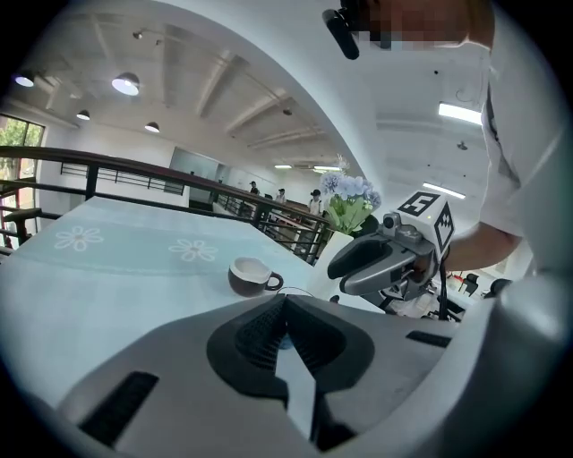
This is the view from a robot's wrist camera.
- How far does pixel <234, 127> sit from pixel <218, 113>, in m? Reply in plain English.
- About 0.779 meters.
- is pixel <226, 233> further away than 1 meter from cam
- no
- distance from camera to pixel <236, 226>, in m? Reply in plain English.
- Pixel <236, 226> sits about 0.847 meters away.
